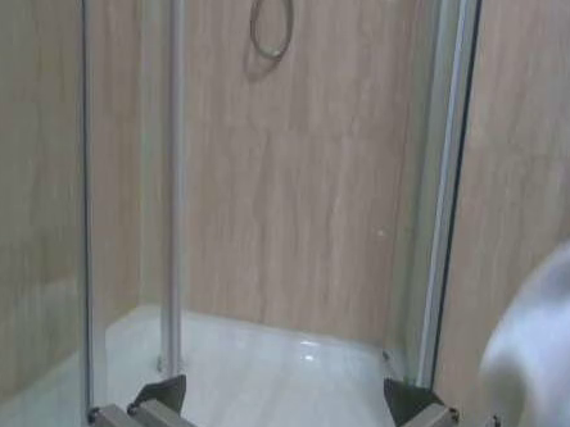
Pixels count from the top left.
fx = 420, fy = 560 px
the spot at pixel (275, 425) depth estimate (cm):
92.2
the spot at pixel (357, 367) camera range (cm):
113.4
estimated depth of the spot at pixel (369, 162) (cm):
117.6
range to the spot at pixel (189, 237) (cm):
126.1
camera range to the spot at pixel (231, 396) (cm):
99.7
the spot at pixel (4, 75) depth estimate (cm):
49.0
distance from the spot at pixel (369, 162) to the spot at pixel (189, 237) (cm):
55.1
